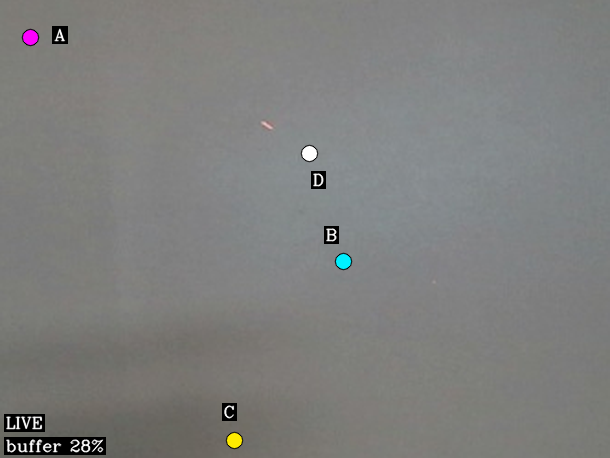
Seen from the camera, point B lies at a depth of 61.2 cm.
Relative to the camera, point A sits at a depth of 60.2 cm.
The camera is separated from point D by 61.2 cm.
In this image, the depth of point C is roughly 60.5 cm.
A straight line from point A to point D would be 26.2 cm long.
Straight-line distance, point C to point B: 17.8 cm.
